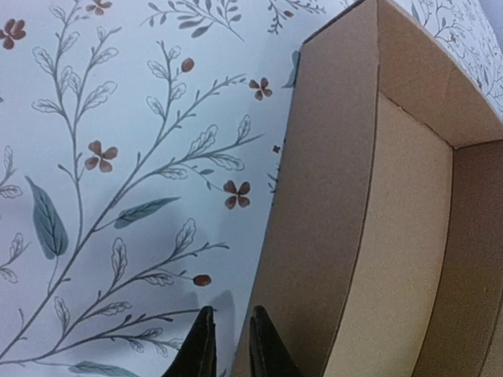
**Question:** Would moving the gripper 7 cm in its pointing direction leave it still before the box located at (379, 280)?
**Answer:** No

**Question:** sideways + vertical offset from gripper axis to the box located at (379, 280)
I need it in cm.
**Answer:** right: 9.1, down: 3.9

